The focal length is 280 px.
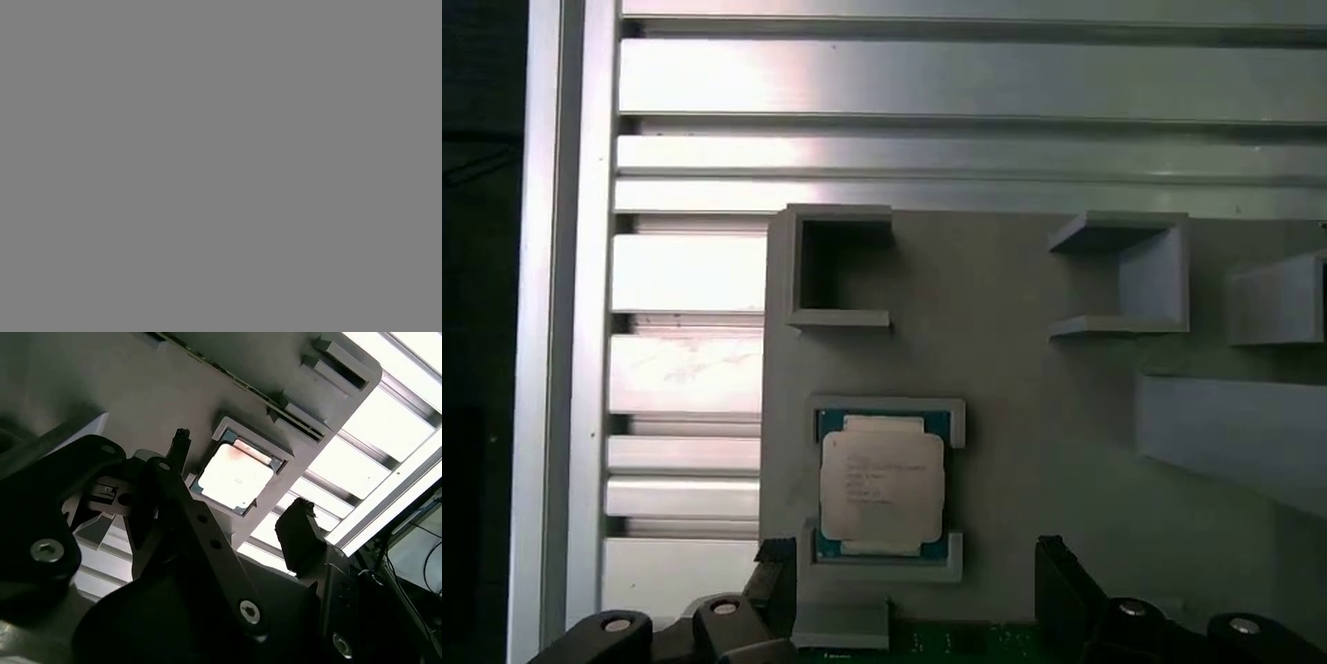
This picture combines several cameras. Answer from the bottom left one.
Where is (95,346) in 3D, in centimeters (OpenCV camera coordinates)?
(-7.5, -9.1, 16.4)

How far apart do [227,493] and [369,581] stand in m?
0.12

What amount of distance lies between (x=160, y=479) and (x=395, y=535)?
1.30 m

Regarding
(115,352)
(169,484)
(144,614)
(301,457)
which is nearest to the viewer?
(144,614)

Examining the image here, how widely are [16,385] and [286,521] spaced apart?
7.53 inches

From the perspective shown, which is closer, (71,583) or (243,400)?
(71,583)

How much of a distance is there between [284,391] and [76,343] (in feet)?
0.43

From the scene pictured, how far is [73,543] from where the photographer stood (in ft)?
0.21

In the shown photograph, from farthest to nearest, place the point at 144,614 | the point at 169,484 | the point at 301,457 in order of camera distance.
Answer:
1. the point at 301,457
2. the point at 169,484
3. the point at 144,614

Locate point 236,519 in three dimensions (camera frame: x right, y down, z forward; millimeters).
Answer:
(13, 19, 231)

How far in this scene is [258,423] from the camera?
187 mm

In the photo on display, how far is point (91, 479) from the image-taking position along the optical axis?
89mm

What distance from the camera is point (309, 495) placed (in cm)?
22.6

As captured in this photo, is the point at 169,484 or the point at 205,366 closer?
the point at 169,484

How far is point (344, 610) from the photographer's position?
80mm

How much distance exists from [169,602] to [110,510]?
5.0 cm

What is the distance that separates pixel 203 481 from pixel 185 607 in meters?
0.14

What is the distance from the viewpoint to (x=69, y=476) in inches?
3.23

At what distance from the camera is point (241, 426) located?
0.579ft

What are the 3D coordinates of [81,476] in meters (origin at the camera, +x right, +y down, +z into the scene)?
(-0.043, -0.006, 0.084)

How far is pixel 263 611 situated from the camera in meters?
0.07

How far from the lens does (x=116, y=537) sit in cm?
25.4

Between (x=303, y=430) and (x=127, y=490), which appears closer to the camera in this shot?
(x=127, y=490)
